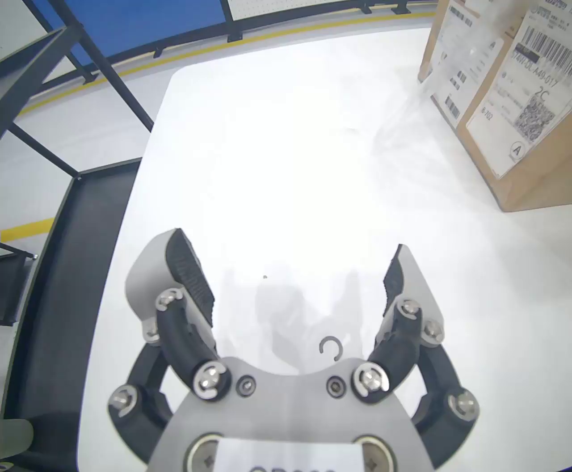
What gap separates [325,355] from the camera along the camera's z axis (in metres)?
0.17

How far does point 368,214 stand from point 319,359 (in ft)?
0.46

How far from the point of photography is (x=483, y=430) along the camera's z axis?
0.13 m

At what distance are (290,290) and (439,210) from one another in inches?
6.49

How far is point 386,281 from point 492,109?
0.21 meters

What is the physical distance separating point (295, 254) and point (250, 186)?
0.331ft

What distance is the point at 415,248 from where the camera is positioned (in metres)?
0.19

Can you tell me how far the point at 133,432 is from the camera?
5.6 centimetres

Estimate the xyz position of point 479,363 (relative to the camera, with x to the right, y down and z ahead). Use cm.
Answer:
(14.2, 9.6, 14.9)

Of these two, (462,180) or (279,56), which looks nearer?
(462,180)

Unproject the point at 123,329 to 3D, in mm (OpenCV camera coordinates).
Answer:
(-160, 89, 194)

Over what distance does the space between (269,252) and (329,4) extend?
2518mm

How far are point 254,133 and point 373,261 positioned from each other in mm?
226

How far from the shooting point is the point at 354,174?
238mm

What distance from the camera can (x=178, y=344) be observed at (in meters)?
0.07

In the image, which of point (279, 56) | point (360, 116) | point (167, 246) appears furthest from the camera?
point (279, 56)

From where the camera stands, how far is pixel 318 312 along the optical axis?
0.594ft

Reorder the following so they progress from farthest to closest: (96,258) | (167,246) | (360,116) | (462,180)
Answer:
1. (96,258)
2. (360,116)
3. (462,180)
4. (167,246)

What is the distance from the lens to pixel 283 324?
18.0cm

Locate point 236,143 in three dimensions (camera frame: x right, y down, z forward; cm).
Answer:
(-7.4, -12.6, 28.5)

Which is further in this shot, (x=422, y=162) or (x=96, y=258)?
(x=96, y=258)

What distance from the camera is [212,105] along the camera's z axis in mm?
329

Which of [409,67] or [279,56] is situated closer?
[409,67]
